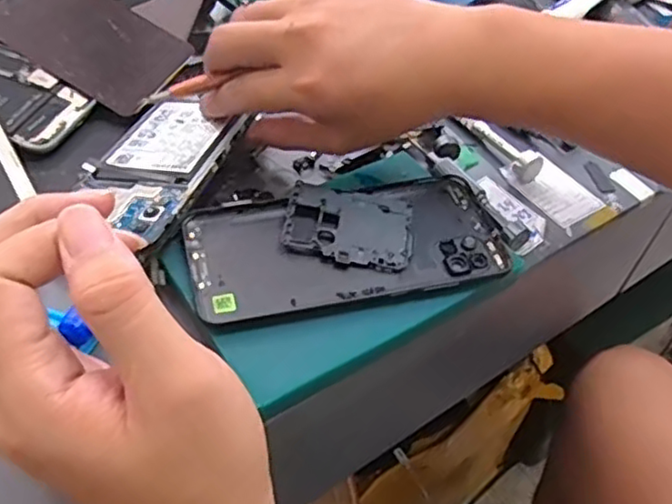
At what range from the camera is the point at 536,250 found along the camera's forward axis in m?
0.39

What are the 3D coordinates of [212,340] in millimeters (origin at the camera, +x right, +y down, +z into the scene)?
(-57, 41, 303)

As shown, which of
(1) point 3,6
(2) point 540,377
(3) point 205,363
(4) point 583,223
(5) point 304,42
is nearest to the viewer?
(3) point 205,363

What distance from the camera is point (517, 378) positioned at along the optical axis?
2.705 feet

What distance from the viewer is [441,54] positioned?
0.33 m

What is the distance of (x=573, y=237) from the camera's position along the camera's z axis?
39.3 cm

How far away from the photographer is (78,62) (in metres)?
0.43

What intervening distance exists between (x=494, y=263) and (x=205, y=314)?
15.2cm

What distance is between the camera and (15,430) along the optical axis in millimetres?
200

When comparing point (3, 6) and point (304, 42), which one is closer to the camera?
point (304, 42)

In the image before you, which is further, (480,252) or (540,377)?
(540,377)

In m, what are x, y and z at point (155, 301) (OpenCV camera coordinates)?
(-0.057, 0.016, 0.208)

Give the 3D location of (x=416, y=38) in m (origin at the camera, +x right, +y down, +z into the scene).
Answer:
(0.041, -0.108, 0.334)

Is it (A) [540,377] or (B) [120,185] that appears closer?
(B) [120,185]

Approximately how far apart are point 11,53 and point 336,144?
23.1 cm

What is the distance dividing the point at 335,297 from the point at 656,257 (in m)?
0.39

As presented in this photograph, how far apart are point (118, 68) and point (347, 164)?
0.538 ft

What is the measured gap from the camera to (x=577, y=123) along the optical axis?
346 millimetres

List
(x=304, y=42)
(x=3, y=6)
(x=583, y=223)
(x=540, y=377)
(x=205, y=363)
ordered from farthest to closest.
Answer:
(x=540, y=377), (x=3, y=6), (x=583, y=223), (x=304, y=42), (x=205, y=363)

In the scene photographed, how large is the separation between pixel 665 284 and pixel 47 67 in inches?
30.17

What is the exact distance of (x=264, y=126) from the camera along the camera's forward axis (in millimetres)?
387

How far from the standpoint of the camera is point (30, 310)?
20.7 cm

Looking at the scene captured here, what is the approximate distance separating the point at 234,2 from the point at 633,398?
46.1 cm
